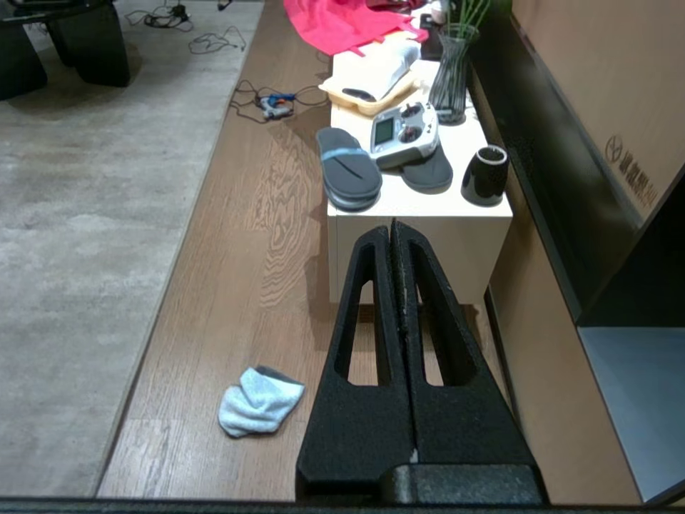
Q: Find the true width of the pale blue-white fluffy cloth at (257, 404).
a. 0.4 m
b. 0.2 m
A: b.
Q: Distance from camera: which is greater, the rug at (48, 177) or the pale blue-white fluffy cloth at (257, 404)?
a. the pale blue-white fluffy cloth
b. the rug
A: b.
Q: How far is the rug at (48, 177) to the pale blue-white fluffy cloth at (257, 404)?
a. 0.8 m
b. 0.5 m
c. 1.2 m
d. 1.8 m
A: c.
